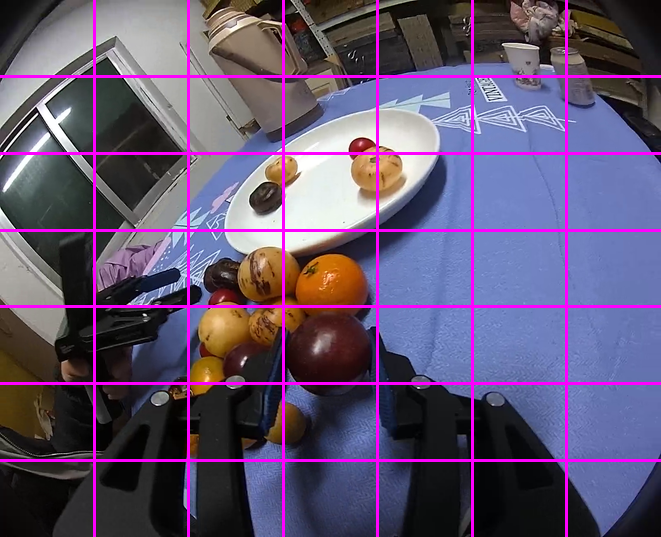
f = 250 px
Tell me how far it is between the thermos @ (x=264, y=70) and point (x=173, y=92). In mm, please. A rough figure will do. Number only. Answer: 1196
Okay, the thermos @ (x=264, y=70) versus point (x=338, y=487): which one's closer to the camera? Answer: point (x=338, y=487)
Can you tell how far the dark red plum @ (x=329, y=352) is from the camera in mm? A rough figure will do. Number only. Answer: 97
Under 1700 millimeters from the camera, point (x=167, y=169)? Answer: yes
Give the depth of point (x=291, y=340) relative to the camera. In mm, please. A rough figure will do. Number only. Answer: 110
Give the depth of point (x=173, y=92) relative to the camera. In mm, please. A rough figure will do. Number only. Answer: 1011
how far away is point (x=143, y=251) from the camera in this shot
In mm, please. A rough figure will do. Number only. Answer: 818
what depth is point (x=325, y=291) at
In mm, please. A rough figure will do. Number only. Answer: 148
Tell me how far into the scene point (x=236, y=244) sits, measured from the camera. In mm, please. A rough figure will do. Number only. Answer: 235
